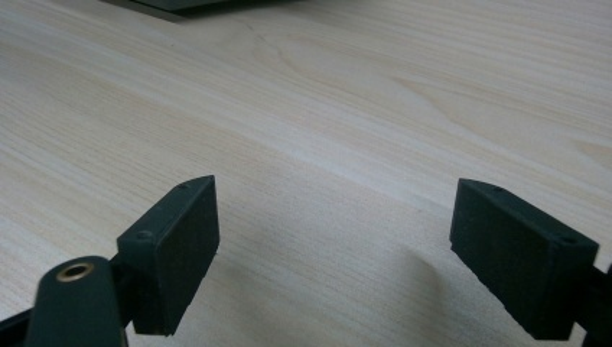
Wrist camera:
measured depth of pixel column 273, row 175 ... 16.6 centimeters
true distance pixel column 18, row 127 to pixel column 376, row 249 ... 21.9 centimeters
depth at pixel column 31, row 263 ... 13.9 centimeters
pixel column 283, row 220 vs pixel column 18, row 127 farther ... Pixel column 18, row 127
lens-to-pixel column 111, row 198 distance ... 15.7 centimeters
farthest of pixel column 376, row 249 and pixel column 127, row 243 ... Pixel column 376, row 249
